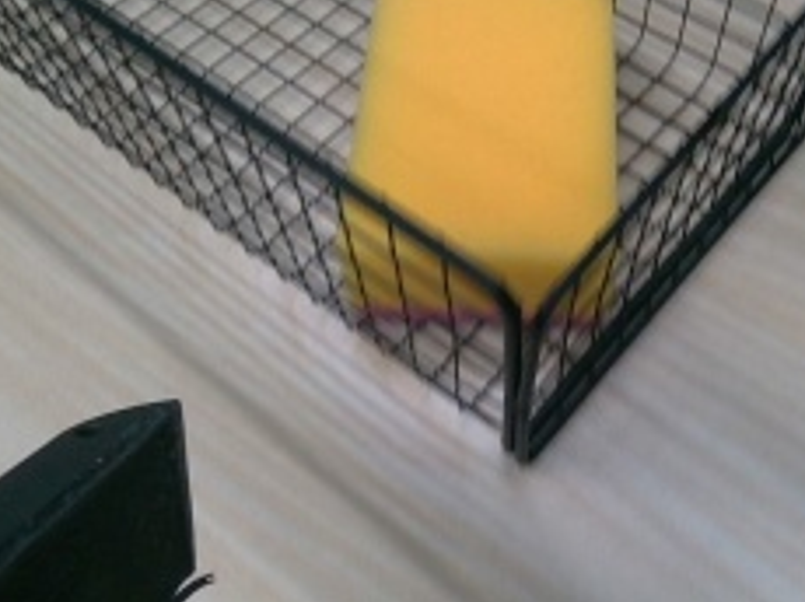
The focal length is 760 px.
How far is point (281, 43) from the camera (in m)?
0.259
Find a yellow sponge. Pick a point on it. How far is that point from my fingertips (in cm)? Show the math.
Where the fingertips would meet: at (538, 414), depth ≈ 11.2 cm
Yellow sponge: at (491, 117), depth ≈ 20.0 cm
Ahead = object depth - fingertip depth = 20.0 - 11.2 = 8.8 cm
Right of the fingertips ≈ -0.5 cm
Down from the fingertips ≈ -7.3 cm
Straight-line distance = sqrt(ahead^2 + right^2 + down^2) = sqrt(8.8^2 + (-0.5)^2 + (-7.3)^2) = 11.4 cm
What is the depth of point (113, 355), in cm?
20.7
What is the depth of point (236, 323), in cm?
21.0
